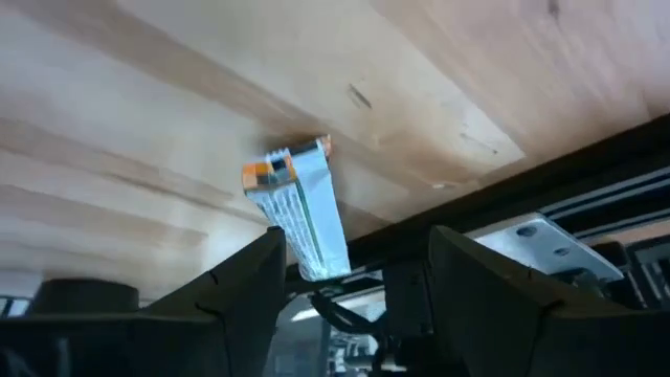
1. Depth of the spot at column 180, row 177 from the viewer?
162mm
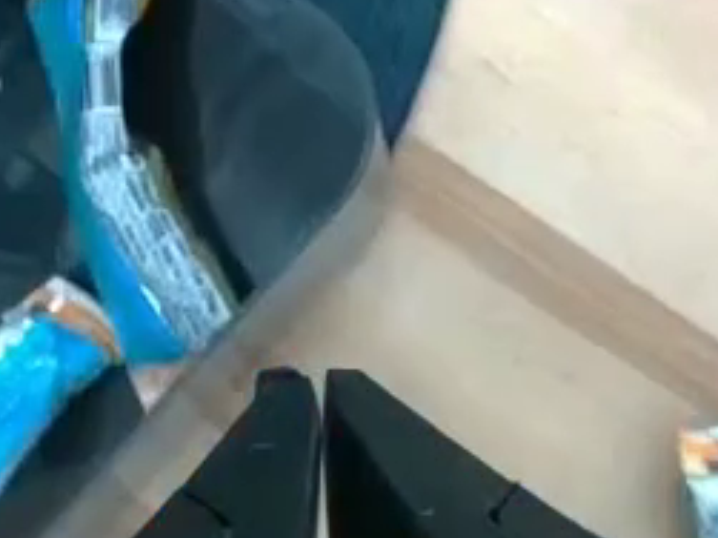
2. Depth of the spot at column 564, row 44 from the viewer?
248mm
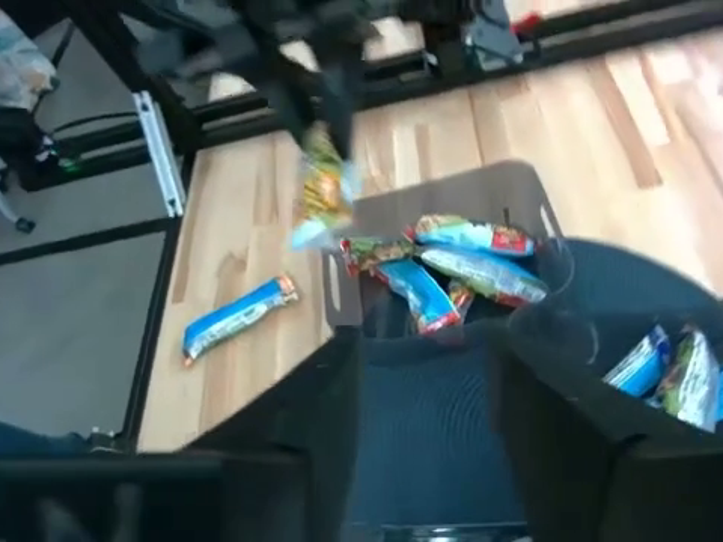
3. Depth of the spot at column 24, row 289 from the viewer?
1912mm
